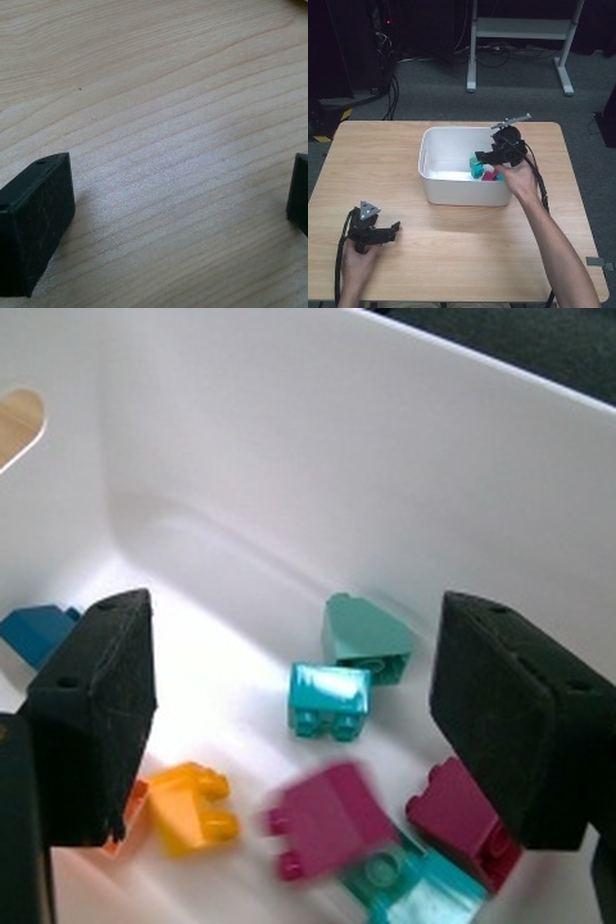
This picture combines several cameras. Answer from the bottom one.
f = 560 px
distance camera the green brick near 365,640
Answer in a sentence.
The camera sees the green brick near 365,640 at a depth of 22.8 cm.
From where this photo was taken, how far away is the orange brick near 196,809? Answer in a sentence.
The camera sees the orange brick near 196,809 at a depth of 20.7 cm.
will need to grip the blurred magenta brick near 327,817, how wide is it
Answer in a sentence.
The true width of the blurred magenta brick near 327,817 is 3.6 cm.
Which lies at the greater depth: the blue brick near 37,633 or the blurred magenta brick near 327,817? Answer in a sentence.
For the blue brick near 37,633 versus the blurred magenta brick near 327,817, the deeper object is the blue brick.
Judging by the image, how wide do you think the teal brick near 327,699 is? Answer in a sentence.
Edge to edge, the teal brick near 327,699 spans 3.1 cm.
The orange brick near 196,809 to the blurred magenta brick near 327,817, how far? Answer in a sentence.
The vector from the orange brick near 196,809 to the blurred magenta brick near 327,817 has a length of 4.8 cm.
